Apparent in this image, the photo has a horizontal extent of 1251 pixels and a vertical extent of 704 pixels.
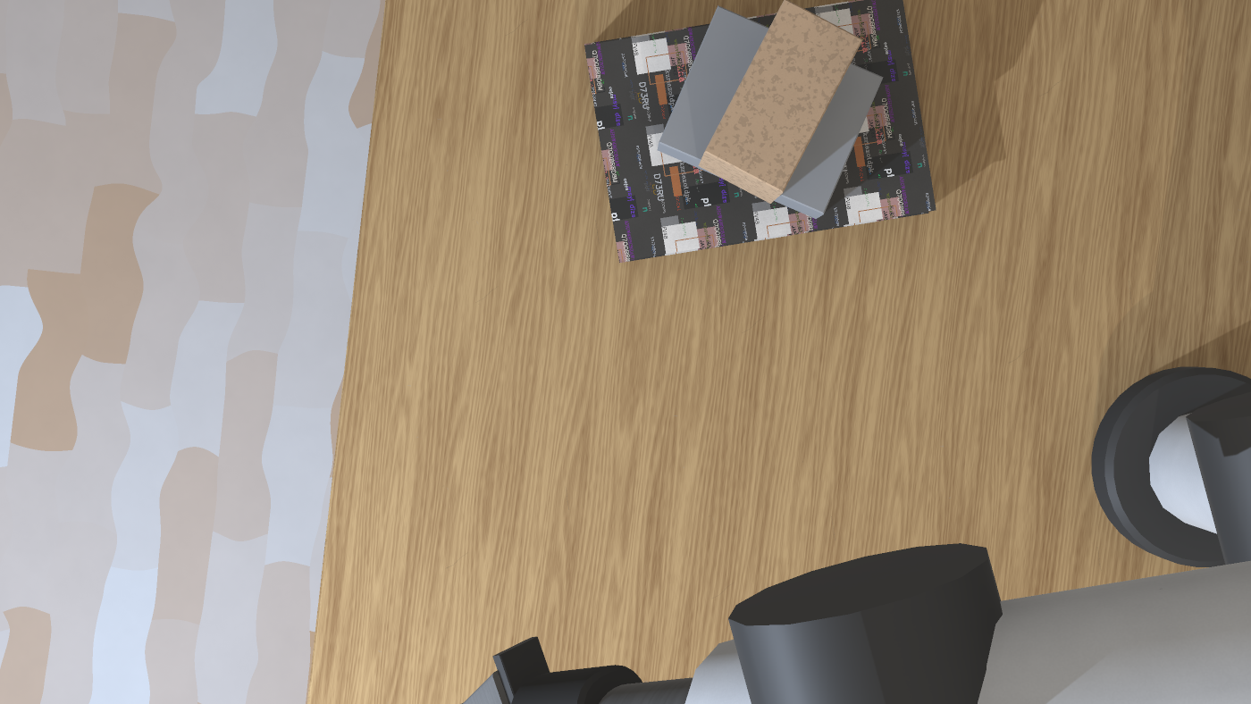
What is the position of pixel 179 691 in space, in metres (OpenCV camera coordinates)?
(-0.478, 0.363, 1.660)

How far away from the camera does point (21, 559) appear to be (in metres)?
1.66

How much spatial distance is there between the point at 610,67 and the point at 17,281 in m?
0.97

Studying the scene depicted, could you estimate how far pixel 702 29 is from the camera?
929 millimetres

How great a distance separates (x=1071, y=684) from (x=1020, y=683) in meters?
0.01

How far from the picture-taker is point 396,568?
95.6cm

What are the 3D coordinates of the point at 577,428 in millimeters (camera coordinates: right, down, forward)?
(-29, 47, 955)

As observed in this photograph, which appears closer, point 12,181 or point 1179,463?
point 1179,463

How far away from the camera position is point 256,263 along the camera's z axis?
165.4 centimetres

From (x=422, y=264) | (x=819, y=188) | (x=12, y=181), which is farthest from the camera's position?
(x=12, y=181)

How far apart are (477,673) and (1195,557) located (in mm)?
438

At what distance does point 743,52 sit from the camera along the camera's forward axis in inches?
35.06

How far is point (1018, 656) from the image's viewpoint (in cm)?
49.2

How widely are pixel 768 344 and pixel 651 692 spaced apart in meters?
0.38

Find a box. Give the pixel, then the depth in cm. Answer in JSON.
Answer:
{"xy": [780, 102], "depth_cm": 82.0}

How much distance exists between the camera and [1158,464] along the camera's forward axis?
0.90 m

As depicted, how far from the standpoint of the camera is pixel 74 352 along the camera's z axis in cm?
165.5

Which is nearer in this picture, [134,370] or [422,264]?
[422,264]
